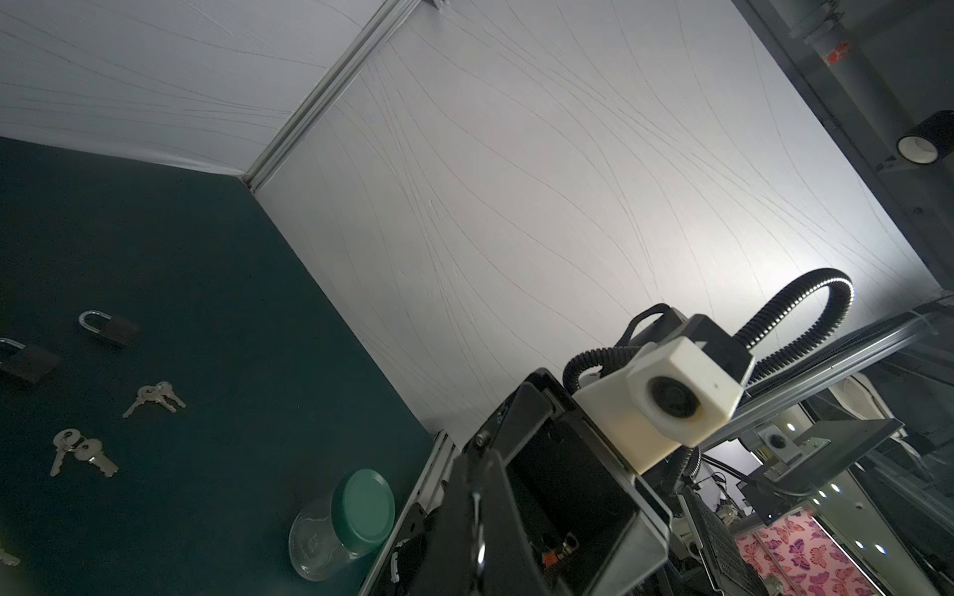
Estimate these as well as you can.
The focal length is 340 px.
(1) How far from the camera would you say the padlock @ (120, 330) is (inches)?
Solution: 15.7
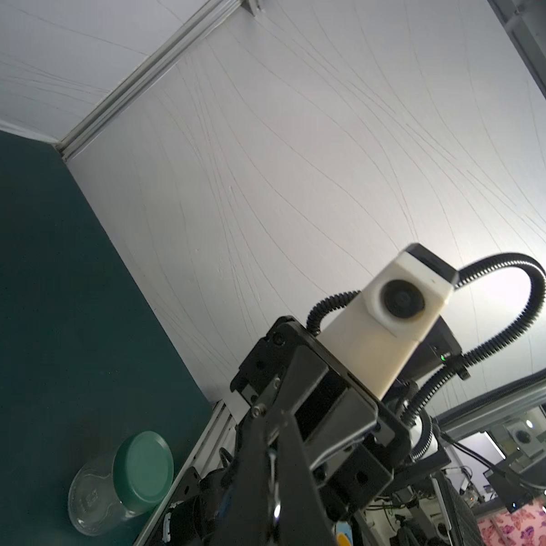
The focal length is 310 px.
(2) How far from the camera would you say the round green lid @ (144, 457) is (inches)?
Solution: 15.4
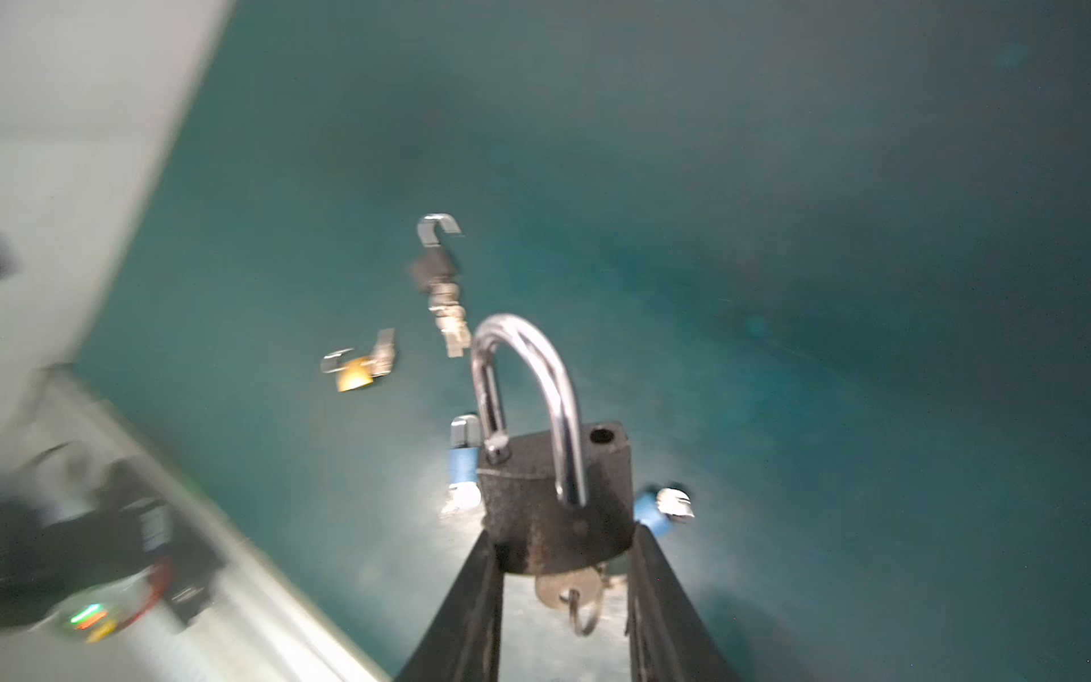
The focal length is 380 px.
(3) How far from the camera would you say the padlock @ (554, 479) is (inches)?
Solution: 3.0
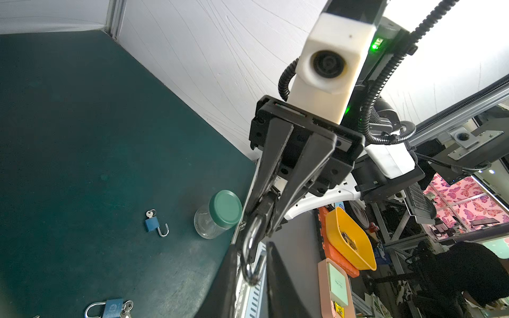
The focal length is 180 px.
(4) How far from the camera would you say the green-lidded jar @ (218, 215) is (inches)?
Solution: 15.4
